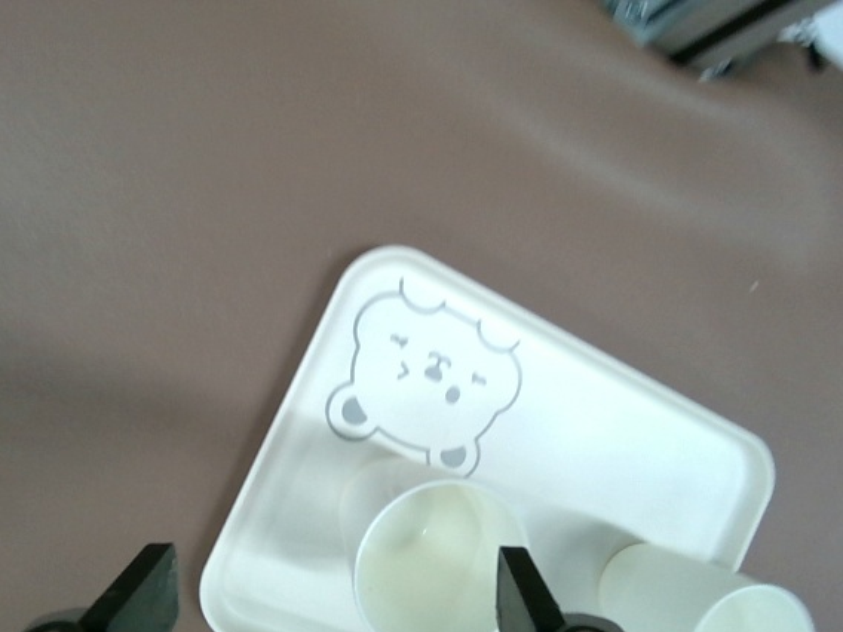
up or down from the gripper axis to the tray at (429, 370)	up
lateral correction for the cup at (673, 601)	16.0 centimetres right
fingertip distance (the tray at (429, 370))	16.1 centimetres
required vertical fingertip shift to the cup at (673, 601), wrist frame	6.7 centimetres down
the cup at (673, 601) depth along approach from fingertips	11.5 centimetres
